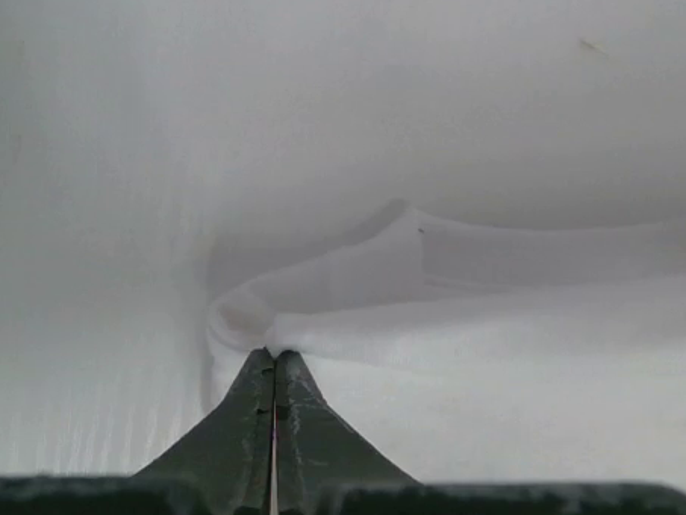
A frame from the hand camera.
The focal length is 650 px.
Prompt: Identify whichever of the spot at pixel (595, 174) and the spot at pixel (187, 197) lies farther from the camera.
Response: the spot at pixel (595, 174)

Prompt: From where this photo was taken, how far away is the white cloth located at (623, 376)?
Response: 7.4 inches

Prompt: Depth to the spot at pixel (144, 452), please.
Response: 6.6 inches

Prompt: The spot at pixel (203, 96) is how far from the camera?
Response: 6.3 inches

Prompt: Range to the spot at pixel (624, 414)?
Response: 7.6 inches

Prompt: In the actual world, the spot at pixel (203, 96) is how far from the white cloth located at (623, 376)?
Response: 5.4 inches

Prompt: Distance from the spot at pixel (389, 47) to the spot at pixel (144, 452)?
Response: 4.9 inches

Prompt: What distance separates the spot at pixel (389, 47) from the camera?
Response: 6.9 inches

